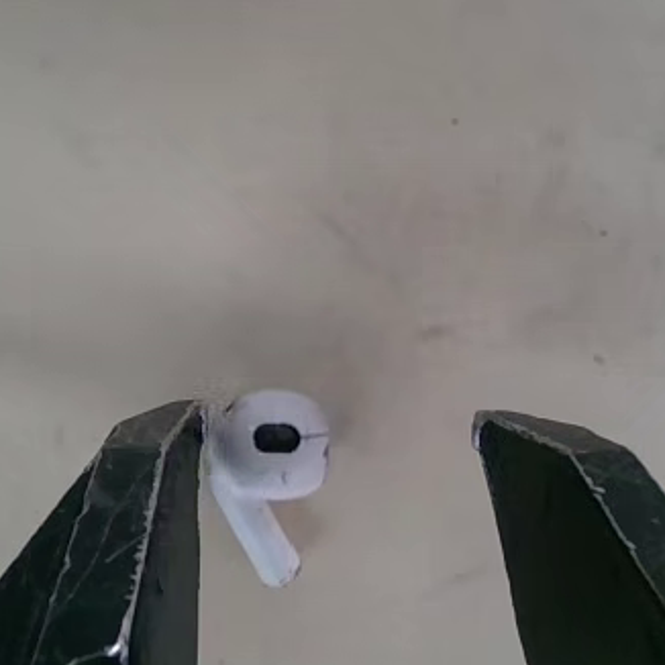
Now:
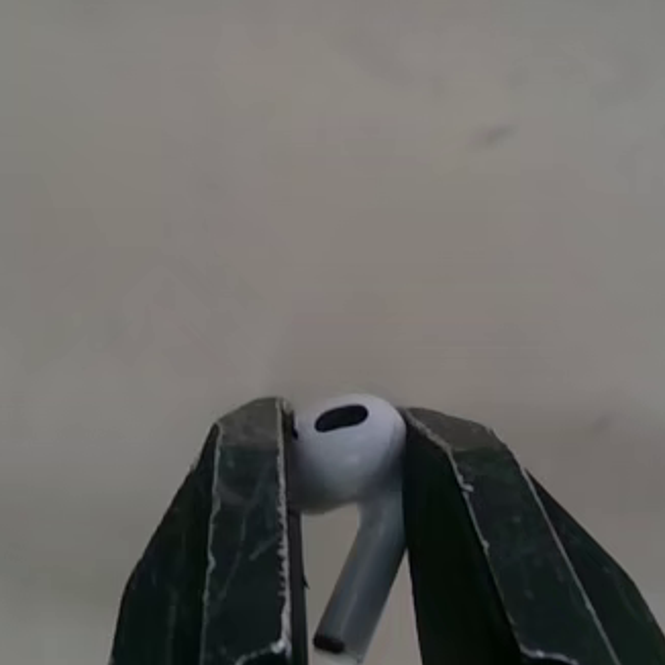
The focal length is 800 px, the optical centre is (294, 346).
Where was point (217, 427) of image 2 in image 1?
on the gripper
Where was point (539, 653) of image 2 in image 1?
on the gripper
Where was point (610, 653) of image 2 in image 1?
on the gripper
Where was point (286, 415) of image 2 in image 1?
on the gripper
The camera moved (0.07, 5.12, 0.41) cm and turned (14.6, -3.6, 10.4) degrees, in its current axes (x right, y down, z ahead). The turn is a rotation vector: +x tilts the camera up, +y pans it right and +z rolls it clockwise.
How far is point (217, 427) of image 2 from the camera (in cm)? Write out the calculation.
In image 1: it moves with the camera, so can't triangulate
Depth ≈ 8.8 cm
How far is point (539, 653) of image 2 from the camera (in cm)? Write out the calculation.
In image 1: it moves with the camera, so can't triangulate
Depth ≈ 5.8 cm
